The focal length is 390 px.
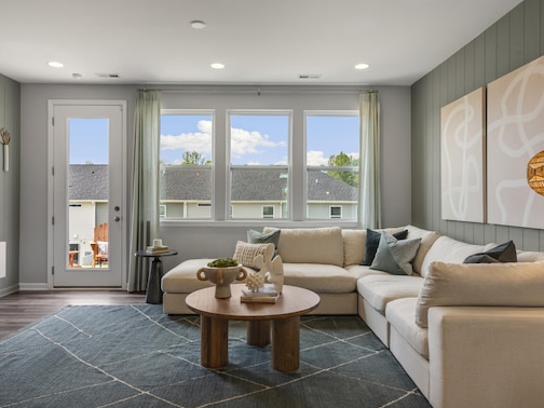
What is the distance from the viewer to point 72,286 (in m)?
4.96

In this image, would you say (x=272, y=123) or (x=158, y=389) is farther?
(x=272, y=123)

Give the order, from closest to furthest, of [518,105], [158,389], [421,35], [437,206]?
[158,389]
[518,105]
[421,35]
[437,206]

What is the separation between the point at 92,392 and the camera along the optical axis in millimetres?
2295

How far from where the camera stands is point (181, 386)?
238 cm

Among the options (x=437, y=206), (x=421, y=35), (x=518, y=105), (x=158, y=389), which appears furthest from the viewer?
(x=437, y=206)

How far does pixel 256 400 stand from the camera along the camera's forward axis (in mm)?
2231

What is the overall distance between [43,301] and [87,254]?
80 cm

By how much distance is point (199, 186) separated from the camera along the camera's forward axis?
511 cm

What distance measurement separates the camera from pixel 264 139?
516 cm

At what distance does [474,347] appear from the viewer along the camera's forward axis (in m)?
1.99

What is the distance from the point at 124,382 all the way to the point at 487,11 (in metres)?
3.76

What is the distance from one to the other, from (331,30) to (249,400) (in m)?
2.97

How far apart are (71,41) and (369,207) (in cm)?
376

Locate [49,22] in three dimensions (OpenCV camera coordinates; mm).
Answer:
(-1861, -1518, 3183)

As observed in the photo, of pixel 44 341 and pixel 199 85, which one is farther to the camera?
pixel 199 85

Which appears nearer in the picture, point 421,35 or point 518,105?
point 518,105

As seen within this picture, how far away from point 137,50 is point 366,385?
11.7 feet

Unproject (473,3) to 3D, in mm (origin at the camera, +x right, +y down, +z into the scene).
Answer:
(1507, -1502, 2951)

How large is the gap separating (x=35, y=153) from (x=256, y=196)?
2.90 meters

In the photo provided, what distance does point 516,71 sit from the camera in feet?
9.74

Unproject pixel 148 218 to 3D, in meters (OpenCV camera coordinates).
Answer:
(-1.57, 0.18, 4.88)

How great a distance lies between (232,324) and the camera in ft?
11.8
